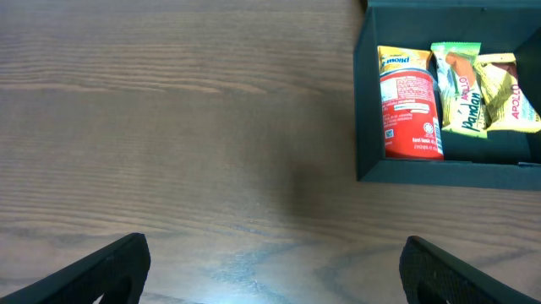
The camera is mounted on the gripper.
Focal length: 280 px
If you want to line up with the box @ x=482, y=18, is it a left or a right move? Right.
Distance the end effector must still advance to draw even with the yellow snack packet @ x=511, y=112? 20.9 cm.
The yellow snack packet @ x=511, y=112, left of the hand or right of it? Right.
